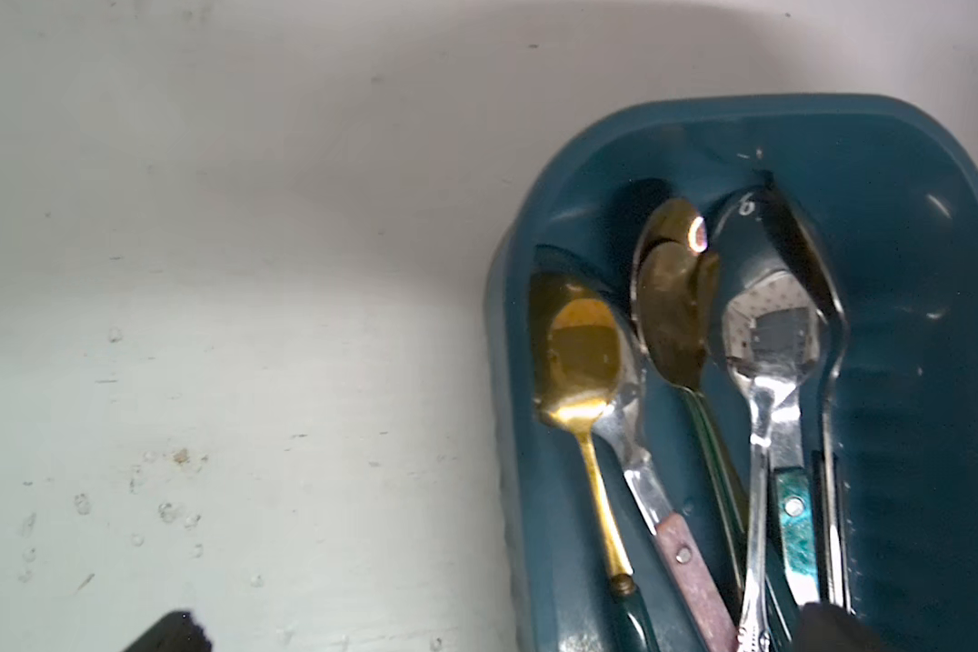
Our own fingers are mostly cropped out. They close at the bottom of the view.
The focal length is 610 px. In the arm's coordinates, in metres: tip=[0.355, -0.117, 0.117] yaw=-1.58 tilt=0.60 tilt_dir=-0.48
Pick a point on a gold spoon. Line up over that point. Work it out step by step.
Gold spoon: at (573, 330)
Going straight down, the gripper lands at: (406, 477)
Gap right in the image ≈ 0.052 m
Gap up in the image ≈ 0.045 m
Image right, in the arm's axes = (cos(yaw), sin(yaw)) = (cos(-1.58), sin(-1.58)) = (-0.009, -1.000)
Image up, in the arm's axes = (-sin(yaw), cos(yaw)) = (1.000, -0.009)
Move = gap right × image right + gap up × image up = 0.052 × (-0.009, -1.000) + 0.045 × (1.000, -0.009) = (0.045, -0.052) m
Goal = tip + move = (0.355, -0.117) + (0.045, -0.052) = (0.400, -0.169) m
Length of the move = √(0.045² + (-0.052)²) = 0.069 m
Lined up to begin with (within 0.02 m)? 0.069 ≥ 0.02, so no
